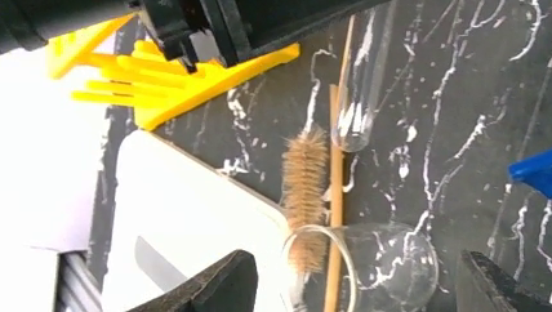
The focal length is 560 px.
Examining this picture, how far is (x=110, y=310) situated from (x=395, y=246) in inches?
16.49

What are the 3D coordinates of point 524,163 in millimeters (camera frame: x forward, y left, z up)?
(201, -95, -2)

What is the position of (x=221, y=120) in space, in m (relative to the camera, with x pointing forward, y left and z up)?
(0.480, 0.042, 0.028)

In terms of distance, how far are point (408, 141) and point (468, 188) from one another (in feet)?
0.16

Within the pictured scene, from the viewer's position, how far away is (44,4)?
0.19 metres

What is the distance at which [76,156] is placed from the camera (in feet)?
2.43

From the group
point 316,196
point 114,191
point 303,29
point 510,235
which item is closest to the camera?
point 303,29

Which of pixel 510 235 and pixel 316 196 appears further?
pixel 316 196

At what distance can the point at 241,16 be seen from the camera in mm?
204

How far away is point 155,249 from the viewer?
0.54m

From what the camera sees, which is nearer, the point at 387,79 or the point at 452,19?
the point at 452,19

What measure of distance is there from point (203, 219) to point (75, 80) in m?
0.32

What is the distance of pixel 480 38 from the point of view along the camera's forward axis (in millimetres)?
278

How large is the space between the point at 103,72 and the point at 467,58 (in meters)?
0.34

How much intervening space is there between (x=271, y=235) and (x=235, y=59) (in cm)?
22.6

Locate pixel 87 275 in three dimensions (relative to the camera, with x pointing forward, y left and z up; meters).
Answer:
(0.725, 0.226, -0.147)

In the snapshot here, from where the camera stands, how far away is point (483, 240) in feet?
0.89

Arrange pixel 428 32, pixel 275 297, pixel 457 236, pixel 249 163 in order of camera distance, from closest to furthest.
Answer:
pixel 457 236
pixel 428 32
pixel 275 297
pixel 249 163

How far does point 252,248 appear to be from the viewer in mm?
421

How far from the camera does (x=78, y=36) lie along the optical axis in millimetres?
478

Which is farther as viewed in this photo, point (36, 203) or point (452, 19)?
point (36, 203)

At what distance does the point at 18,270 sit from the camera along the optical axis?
751 millimetres

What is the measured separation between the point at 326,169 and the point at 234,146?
0.384 feet
